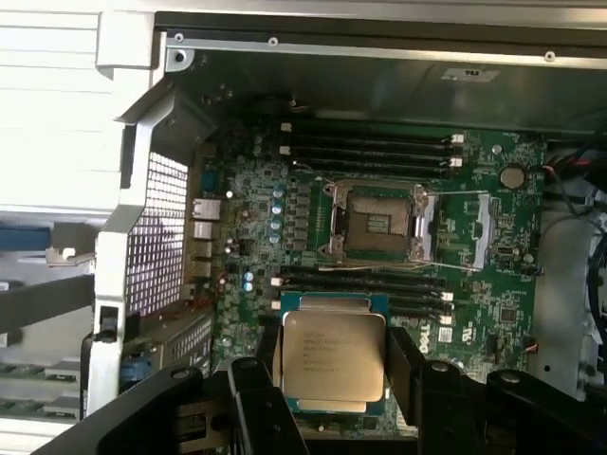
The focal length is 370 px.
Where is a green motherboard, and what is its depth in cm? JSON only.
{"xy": [277, 172], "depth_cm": 34.5}
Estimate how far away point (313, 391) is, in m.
0.14
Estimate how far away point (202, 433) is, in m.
0.10
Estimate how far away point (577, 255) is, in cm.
33.8
